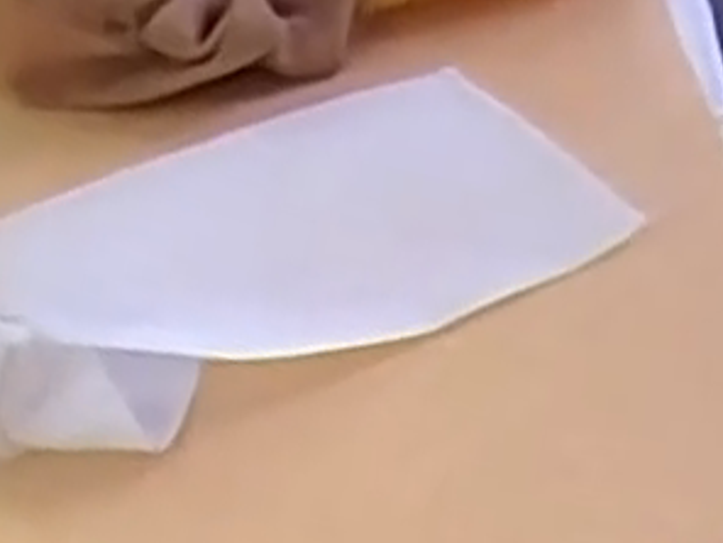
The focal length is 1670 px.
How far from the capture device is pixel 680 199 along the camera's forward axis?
0.488 meters

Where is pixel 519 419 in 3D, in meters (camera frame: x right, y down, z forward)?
(0.041, 0.039, 0.435)

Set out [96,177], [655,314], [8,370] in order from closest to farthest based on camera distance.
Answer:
[8,370]
[655,314]
[96,177]

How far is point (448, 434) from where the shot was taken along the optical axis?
0.430 m

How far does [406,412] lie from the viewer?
1.419 feet

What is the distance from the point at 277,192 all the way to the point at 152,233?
0.127ft

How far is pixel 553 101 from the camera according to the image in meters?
0.526

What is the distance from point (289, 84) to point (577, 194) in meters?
0.108

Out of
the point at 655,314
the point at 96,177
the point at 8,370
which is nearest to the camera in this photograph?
the point at 8,370

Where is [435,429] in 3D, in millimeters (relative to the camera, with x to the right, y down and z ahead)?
(19, 41, 431)

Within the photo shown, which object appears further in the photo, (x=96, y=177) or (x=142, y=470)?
(x=96, y=177)

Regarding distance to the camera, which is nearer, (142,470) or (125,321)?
(142,470)

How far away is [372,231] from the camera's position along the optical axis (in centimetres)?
48.8

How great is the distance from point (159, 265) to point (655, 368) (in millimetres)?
142

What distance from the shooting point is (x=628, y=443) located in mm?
431

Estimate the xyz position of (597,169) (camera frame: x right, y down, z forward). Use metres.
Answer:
(0.071, -0.031, 0.500)

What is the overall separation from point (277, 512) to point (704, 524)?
0.108 metres

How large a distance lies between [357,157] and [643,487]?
140 mm

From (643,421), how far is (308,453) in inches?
3.51

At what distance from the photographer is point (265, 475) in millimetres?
419

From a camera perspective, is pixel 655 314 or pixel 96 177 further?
pixel 96 177

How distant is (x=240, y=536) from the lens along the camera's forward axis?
0.408 meters

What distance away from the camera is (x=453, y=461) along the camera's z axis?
1.397ft
